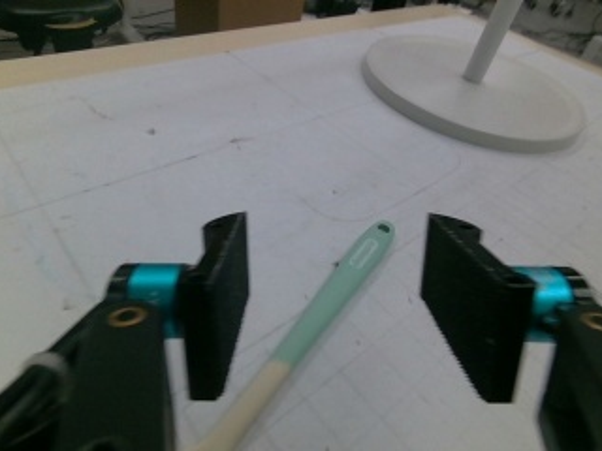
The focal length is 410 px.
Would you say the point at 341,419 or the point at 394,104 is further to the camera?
the point at 394,104

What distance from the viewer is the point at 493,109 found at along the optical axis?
34.9 centimetres

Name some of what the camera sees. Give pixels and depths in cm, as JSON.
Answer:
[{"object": "utensil", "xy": [341, 282], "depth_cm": 20.2}]

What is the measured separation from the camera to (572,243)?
0.833ft

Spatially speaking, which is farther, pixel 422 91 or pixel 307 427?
pixel 422 91

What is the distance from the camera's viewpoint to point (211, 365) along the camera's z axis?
77 millimetres

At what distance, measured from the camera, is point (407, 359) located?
0.584 feet

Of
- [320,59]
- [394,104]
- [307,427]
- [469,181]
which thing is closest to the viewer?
[307,427]

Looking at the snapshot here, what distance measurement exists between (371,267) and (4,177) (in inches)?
7.93

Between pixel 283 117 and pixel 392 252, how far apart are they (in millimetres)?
142

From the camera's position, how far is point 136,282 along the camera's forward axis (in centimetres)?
7.8

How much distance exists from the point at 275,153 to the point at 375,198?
72 millimetres

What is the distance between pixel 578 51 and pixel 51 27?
3038mm

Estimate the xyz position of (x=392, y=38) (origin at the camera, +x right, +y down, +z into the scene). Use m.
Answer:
(0.098, -0.200, 0.436)

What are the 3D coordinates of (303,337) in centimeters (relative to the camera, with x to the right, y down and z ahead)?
(0.1, 4.8, 17.7)

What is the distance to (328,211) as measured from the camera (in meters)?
0.239

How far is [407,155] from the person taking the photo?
0.297 metres

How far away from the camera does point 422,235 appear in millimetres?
236
